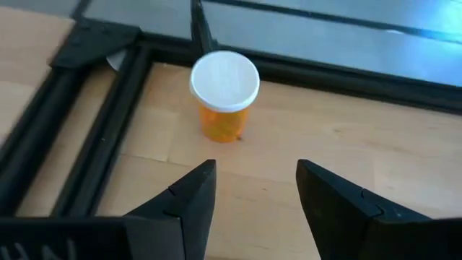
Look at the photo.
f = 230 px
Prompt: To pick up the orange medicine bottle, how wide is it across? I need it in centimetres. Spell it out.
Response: Four centimetres

